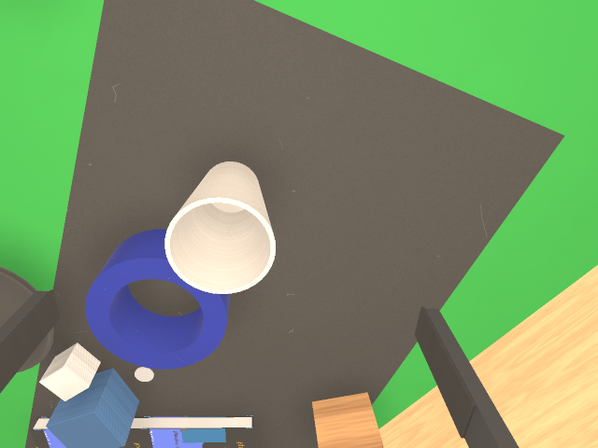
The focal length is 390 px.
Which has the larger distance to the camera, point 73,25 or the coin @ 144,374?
coin @ 144,374

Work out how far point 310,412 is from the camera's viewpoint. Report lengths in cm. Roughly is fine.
44

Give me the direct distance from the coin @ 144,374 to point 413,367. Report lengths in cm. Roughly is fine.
28

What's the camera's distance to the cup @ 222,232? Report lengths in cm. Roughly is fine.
30

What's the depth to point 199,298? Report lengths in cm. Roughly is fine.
30

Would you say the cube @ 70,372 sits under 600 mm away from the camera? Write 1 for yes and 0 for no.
1

